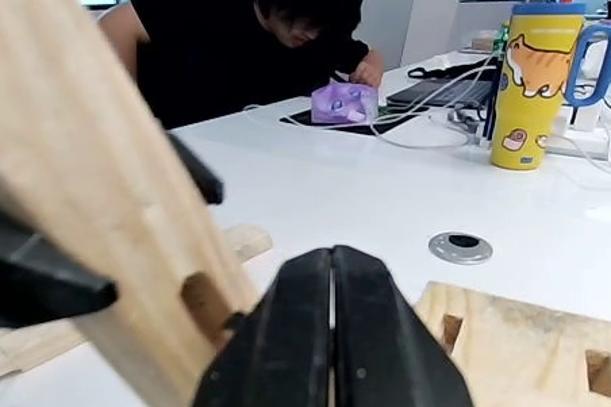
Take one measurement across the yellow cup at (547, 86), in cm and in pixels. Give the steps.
True size ≈ 14.0 cm
Endpoints: (500, 78), (603, 96)
Size in pixels = √((603 − 500)² + (96 − 78)²) = 105 px
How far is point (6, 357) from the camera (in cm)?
25.4
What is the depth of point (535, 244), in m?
0.382
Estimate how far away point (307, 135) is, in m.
0.719
